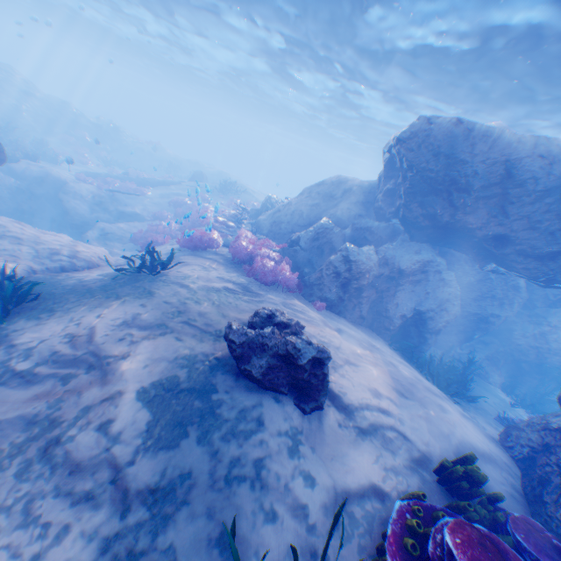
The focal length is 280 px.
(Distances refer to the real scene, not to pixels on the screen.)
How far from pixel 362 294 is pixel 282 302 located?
367cm

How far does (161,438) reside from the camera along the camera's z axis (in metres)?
3.86

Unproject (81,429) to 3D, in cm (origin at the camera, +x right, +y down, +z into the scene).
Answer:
(-271, 203, 383)

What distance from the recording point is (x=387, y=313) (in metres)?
10.6

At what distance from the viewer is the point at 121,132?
33.4m

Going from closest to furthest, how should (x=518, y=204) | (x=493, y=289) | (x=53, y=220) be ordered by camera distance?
(x=518, y=204) < (x=493, y=289) < (x=53, y=220)

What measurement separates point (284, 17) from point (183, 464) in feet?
65.9

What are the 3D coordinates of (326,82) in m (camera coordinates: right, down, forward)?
(3.59, -15.43, 21.89)

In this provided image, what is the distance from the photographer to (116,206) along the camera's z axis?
18.6 m

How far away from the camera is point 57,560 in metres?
2.94

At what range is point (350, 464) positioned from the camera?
4410 mm

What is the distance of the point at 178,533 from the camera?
3.27 m

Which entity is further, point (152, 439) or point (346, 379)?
point (346, 379)

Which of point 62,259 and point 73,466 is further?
point 62,259

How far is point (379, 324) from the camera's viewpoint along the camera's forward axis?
35.1 feet

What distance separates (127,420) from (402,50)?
18570 mm

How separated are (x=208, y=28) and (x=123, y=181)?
42.3 ft

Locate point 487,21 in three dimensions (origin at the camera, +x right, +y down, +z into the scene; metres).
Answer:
(7.52, -9.40, 10.18)

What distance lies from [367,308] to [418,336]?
2445 mm

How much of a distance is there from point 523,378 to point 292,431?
655 inches

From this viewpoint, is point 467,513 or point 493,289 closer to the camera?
point 467,513

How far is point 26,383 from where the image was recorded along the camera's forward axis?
14.1 feet

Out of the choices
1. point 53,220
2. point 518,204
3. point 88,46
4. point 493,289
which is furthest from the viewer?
point 88,46
